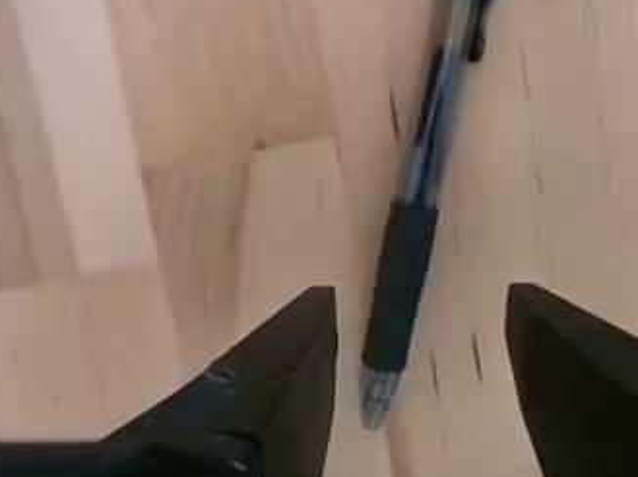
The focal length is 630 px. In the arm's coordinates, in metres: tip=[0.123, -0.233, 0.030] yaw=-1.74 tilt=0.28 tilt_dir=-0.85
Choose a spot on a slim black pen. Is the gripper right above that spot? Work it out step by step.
Slim black pen: pixel (431, 144)
Going straight down, the gripper lands at: (381, 270)
Offset right in the image ~ 0.012 m
Offset up in the image ~ 0.028 m
Image right, in the arm's axes = (cos(yaw), sin(yaw)) = (cos(-1.74), sin(-1.74)) = (-0.168, -0.986)
Image up, in the arm's axes = (-sin(yaw), cos(yaw)) = (0.986, -0.168)
Move = offset right * image right + offset up * image up = 0.012 * (-0.168, -0.986) + 0.028 * (0.986, -0.168) = (0.026, -0.017) m
Target = tip + move = (0.123, -0.233) + (0.026, -0.017) = (0.149, -0.250) m
Distance to move = sqrt(0.026**2 + (-0.017)**2) = 0.031 m
Lined up (within 0.02 m)? 0.031 >= 0.02, so no
